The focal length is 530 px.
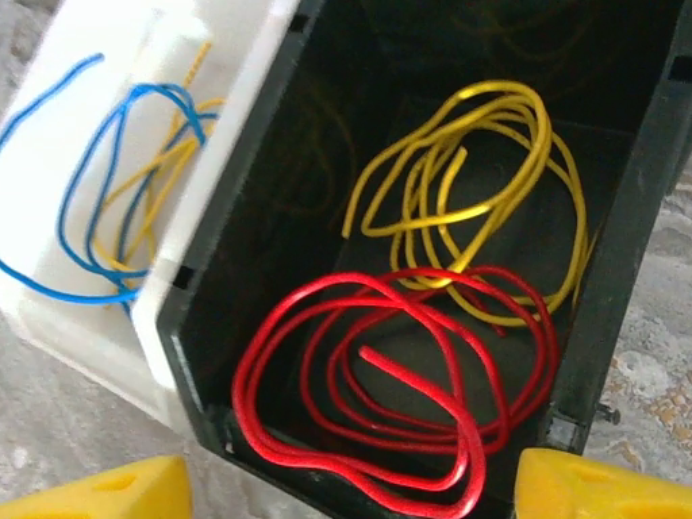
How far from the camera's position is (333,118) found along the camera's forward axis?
0.193 metres

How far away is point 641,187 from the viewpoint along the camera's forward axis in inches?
4.73

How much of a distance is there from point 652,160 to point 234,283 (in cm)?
12.3

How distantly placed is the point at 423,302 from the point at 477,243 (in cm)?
4.0

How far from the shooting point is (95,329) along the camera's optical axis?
8.59 inches

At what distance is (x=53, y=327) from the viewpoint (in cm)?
22.9

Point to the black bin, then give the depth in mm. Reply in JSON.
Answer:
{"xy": [252, 184], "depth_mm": 167}

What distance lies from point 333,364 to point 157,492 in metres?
0.130

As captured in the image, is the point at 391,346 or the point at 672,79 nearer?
the point at 672,79

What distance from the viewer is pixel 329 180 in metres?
0.204

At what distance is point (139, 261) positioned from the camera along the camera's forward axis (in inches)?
10.34

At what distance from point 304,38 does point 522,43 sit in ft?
0.229

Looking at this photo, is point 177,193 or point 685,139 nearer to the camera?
point 685,139

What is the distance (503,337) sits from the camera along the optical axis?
189mm

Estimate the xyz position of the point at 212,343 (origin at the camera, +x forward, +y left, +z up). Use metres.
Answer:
(0.172, 0.044, -0.028)

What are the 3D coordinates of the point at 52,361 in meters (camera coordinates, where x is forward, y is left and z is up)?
(0.280, 0.158, -0.055)

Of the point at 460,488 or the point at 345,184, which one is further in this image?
the point at 345,184

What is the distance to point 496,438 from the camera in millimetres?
173

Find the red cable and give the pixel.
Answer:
(416, 381)
